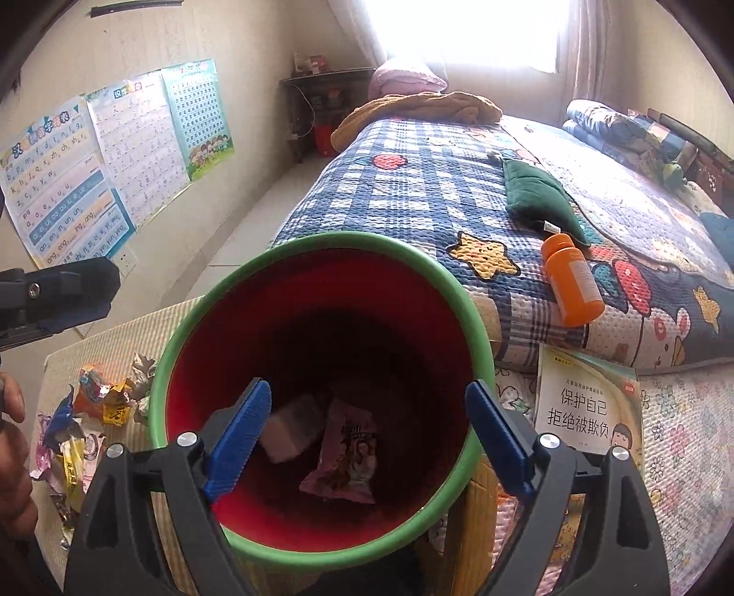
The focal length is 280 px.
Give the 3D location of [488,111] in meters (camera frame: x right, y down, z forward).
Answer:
(0.540, -0.882, 0.939)

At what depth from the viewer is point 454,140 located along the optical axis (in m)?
0.75

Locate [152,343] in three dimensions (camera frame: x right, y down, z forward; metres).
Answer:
(-0.319, 0.050, 0.328)

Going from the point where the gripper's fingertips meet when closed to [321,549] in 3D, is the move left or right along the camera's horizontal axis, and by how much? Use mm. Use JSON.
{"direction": "left", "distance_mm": 30}

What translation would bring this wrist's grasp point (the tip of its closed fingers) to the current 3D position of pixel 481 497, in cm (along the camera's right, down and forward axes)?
(6.8, 7.8, 0.4)

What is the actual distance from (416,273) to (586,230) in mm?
470

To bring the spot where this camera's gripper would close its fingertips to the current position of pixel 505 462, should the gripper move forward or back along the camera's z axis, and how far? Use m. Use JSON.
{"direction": "back", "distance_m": 0.059}

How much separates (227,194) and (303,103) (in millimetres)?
1153

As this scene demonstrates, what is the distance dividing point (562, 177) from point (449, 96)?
65.2cm

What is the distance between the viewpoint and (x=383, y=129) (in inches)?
32.40

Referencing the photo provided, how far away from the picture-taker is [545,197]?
0.41m

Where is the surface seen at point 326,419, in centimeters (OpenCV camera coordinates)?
(-4.2, 11.6, 27.9)

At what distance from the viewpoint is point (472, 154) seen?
25.04 inches

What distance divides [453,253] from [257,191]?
161.3cm

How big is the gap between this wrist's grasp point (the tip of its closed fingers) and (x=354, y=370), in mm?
192

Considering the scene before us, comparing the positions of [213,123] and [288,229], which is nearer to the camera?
[288,229]

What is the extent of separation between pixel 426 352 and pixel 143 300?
1.08 meters

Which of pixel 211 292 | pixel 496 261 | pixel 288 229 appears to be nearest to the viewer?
pixel 211 292

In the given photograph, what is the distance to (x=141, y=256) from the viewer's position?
0.79 metres

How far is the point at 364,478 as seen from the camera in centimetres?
23.7

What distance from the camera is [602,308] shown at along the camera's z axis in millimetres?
249

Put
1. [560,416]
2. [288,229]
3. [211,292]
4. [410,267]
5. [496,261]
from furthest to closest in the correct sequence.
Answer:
1. [288,229]
2. [496,261]
3. [560,416]
4. [211,292]
5. [410,267]

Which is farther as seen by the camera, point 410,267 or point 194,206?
point 194,206

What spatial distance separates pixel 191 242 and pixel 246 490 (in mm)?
1221

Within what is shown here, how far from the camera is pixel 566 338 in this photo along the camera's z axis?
296 millimetres

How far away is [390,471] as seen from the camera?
24.1cm

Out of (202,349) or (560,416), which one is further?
(560,416)
